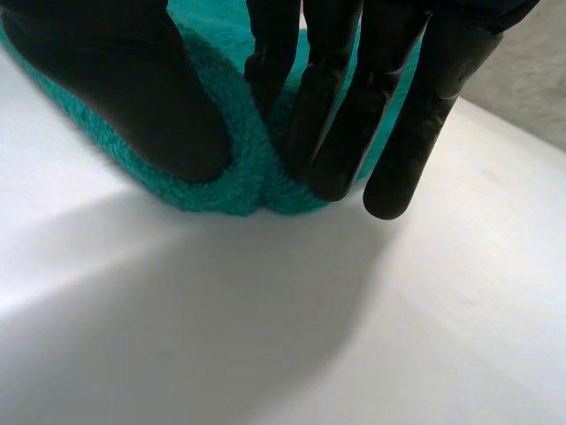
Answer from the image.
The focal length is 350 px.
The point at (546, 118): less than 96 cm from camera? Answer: Yes
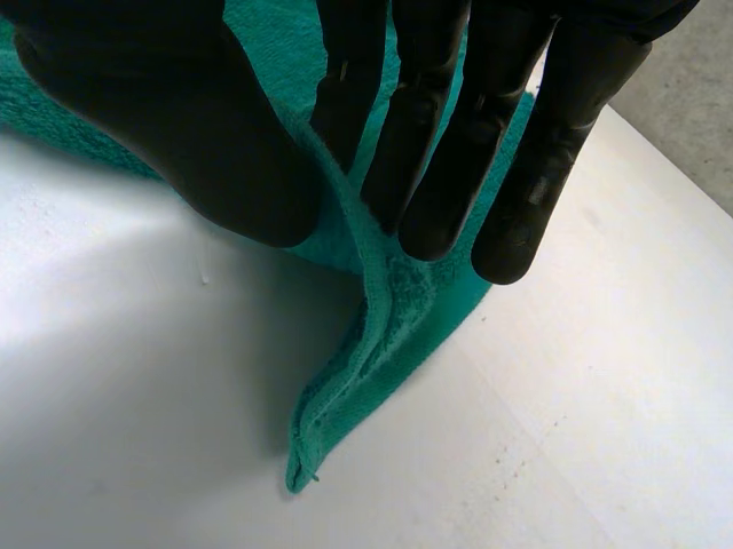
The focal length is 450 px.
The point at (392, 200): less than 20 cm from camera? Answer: Yes
